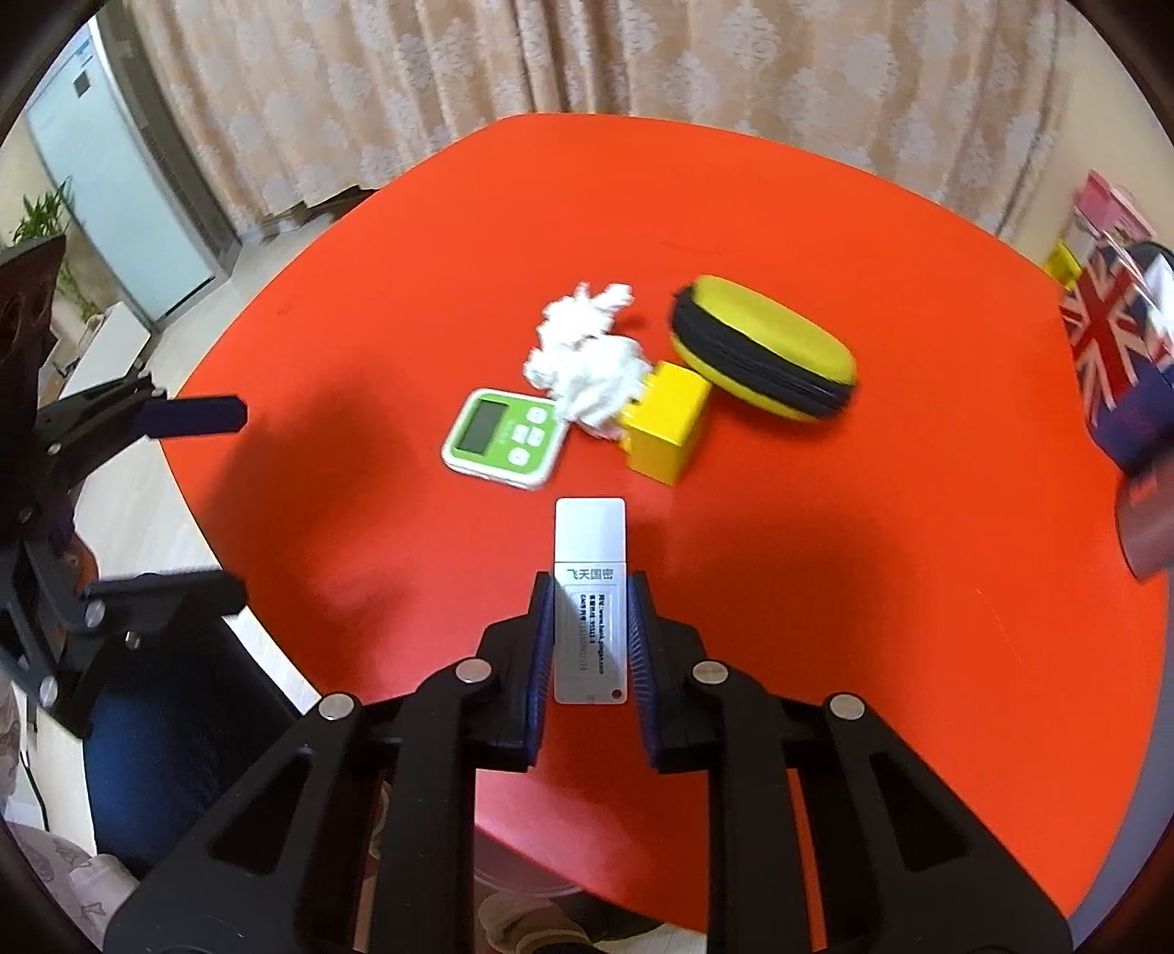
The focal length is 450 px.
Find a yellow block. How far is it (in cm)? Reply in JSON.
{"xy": [665, 432], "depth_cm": 14.7}
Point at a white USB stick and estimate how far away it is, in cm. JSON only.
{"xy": [589, 587], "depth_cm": 11.8}
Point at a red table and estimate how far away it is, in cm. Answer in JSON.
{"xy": [880, 587], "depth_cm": 14.1}
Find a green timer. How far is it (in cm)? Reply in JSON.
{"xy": [505, 439], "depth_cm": 18.1}
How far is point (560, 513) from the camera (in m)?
0.125
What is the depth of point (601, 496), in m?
0.172
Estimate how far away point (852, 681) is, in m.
0.128
